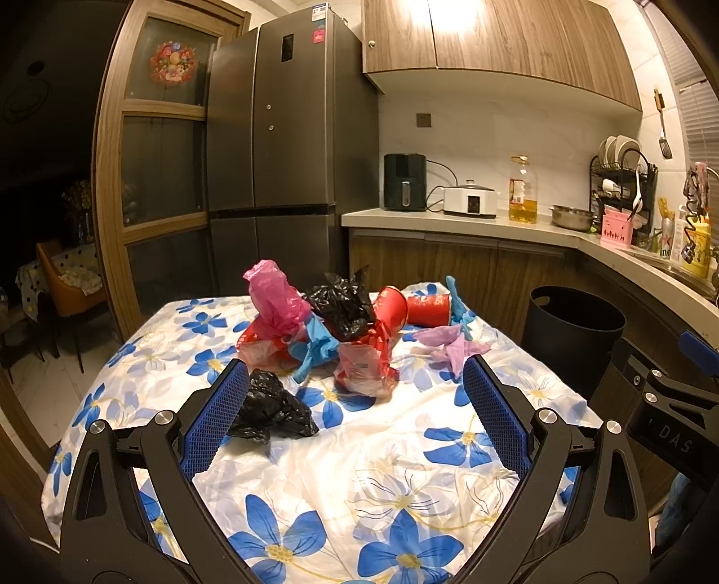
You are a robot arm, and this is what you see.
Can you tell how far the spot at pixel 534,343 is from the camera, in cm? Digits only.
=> 42
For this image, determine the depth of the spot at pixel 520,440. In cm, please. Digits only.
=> 6
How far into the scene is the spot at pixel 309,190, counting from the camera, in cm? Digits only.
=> 101
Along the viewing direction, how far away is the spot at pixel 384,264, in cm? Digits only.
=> 114
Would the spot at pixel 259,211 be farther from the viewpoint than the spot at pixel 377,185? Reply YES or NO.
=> NO
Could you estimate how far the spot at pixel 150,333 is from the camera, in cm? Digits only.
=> 44
